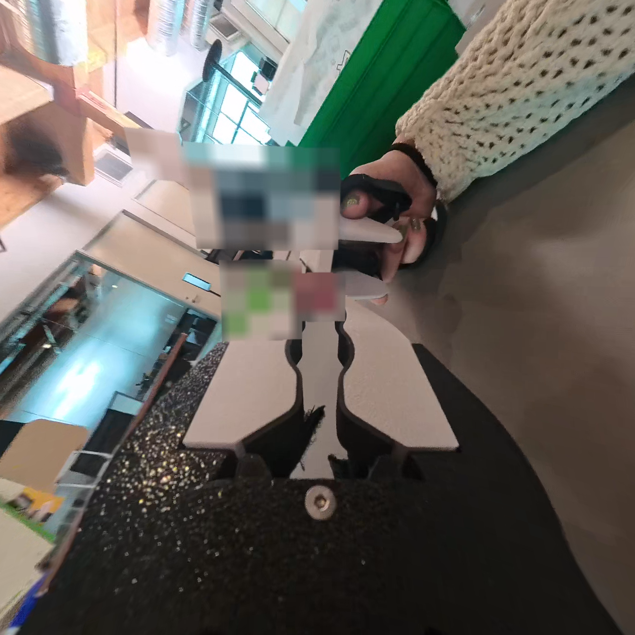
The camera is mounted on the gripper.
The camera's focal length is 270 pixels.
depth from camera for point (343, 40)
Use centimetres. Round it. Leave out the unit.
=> 42
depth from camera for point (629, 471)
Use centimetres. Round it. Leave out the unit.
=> 9
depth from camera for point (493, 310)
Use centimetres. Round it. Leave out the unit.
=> 16
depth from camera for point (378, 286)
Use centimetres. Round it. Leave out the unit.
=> 19
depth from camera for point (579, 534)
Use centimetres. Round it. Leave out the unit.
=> 9
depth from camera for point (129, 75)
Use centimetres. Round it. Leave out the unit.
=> 372
